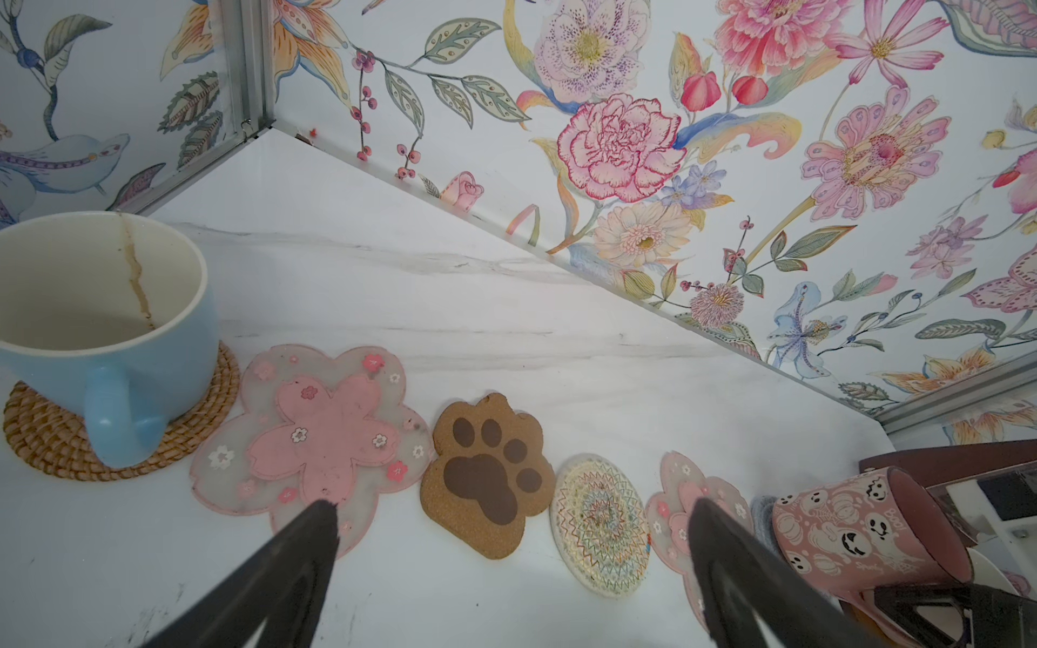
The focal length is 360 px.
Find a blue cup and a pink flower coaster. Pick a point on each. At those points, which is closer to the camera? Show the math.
Blue cup: pixel (124, 349), depth ≈ 16.3 cm
Pink flower coaster: pixel (325, 437), depth ≈ 27.5 cm
Comparison: 16.3 < 27.5
Closer to the camera: blue cup
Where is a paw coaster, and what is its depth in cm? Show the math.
Position in the image: (487, 484)
Opposite edges: (446, 528), (527, 414)
Apparent size = √((527 − 446)² + (528 − 414)²) = 140 px
True size ≈ 11.9 cm
Distance from the camera = focal length × true size / apparent size = 360 × 11.9 / 140 = 30.6 cm
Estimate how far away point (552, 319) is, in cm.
46.3
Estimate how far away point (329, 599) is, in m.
0.225
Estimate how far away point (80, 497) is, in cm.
20.5
